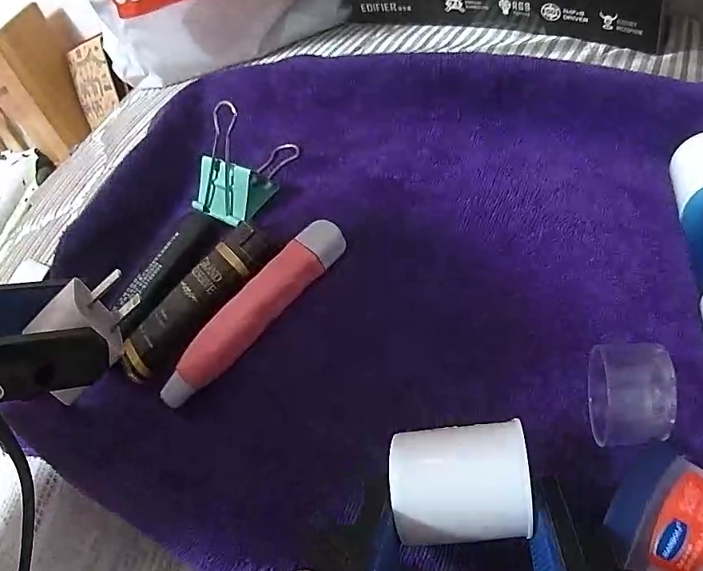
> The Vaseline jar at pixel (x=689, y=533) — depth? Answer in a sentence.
The depth is 79 millimeters.
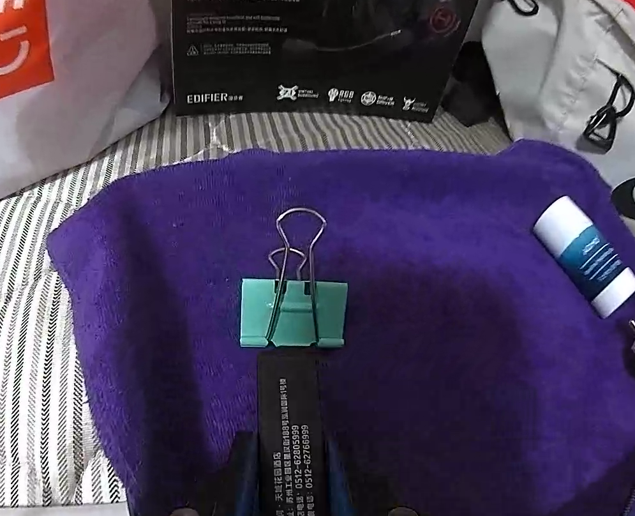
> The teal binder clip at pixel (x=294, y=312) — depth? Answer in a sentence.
The depth is 150 millimeters.
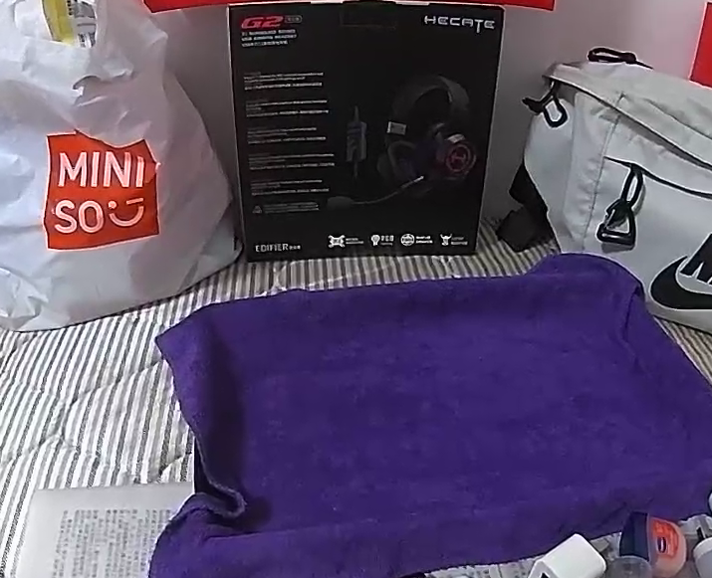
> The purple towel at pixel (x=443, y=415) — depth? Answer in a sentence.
The depth is 381 millimeters.
